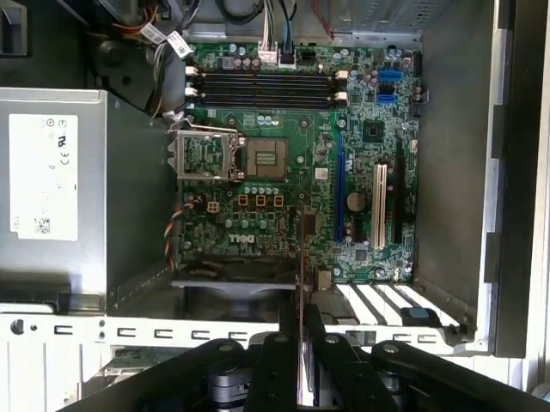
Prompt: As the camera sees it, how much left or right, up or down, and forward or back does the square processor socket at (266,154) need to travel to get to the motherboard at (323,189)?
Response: right 5.9 centimetres, down 3.6 centimetres and forward 0.3 centimetres

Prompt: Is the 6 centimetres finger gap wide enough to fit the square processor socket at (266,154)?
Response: yes

